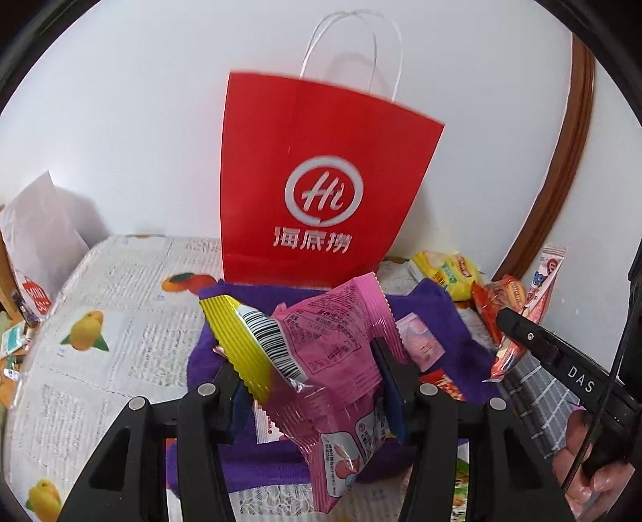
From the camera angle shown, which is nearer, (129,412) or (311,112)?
(129,412)

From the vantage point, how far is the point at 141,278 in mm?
297

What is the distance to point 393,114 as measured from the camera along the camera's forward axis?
196mm

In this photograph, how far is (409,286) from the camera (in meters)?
0.42

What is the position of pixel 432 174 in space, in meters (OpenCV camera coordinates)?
(0.206, -0.188, 0.378)

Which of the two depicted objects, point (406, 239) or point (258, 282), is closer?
point (258, 282)

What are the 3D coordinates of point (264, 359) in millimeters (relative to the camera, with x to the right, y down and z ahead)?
(-19, 29, 85)

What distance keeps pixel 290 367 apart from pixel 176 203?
387 mm

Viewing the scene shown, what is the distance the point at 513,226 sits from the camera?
0.48m

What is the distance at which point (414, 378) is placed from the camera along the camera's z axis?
3.30 inches

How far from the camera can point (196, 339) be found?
0.25 meters

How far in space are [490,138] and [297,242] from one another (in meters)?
0.42

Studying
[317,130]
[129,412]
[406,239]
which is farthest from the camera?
[406,239]

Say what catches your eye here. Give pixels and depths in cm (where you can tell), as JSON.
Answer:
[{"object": "fruit-print sheet", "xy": [120, 353], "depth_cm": 20.3}, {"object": "pink pack", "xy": [333, 341], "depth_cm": 9.3}, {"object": "red bag", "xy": [321, 169], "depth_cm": 23.4}, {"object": "white bag", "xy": [36, 233]}]

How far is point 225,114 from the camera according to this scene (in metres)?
0.18

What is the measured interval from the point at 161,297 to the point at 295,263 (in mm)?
191

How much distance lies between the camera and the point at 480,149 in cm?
34.5

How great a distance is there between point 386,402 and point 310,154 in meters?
0.22
